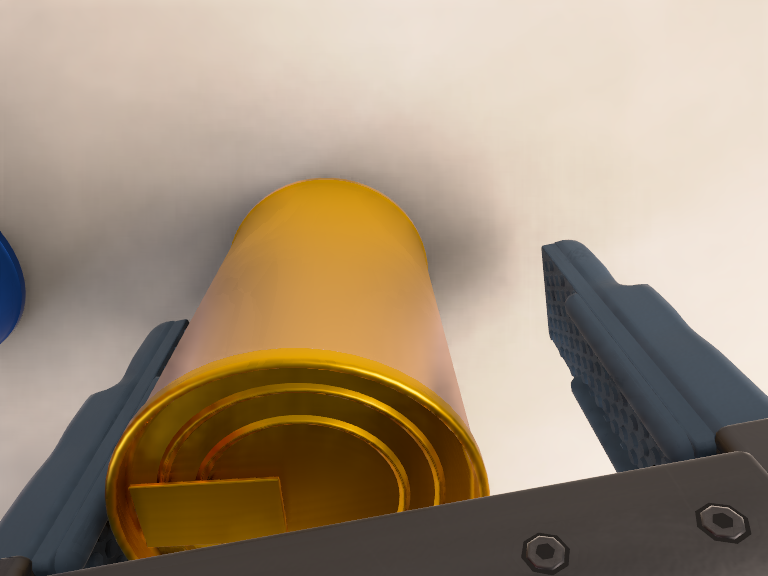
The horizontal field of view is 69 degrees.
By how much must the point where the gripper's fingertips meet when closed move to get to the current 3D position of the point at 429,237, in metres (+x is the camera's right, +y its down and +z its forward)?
(0.017, -0.026, 0.018)

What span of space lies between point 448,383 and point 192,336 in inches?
1.77

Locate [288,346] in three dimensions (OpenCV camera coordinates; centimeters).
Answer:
(-1.4, 0.9, 8.1)

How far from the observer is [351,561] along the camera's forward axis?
0.198ft

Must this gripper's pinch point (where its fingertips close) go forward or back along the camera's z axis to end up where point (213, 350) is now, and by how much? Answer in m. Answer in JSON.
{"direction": "back", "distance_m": 0.068}

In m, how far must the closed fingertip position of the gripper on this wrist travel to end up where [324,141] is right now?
0.054

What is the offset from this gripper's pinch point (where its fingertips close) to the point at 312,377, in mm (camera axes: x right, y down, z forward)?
(-7, 3, -71)

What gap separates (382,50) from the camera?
147 millimetres

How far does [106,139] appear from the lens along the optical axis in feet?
0.506

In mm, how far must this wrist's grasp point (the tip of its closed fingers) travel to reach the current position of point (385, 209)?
32

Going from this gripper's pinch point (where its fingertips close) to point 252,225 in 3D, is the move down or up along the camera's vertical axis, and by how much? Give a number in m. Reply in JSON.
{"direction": "up", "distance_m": 0.027}

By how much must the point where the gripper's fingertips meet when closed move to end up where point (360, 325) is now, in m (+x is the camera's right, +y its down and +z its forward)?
(-0.001, -0.004, -0.063)

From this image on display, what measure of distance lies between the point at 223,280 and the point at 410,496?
5.7 cm

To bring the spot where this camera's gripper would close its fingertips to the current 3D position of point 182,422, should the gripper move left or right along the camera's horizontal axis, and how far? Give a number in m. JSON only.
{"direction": "left", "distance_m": 0.028}

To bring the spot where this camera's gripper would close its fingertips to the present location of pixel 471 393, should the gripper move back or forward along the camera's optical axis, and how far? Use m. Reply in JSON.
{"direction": "forward", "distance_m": 0.045}

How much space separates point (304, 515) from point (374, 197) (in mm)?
91

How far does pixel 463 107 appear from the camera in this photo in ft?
0.506

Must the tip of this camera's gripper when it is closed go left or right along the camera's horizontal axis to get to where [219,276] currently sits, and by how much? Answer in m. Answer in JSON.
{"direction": "left", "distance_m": 0.033}

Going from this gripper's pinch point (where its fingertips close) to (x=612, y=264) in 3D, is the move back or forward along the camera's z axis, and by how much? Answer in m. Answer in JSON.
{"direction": "forward", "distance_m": 0.024}

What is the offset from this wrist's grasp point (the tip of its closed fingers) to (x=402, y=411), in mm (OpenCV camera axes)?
(6, 9, -67)
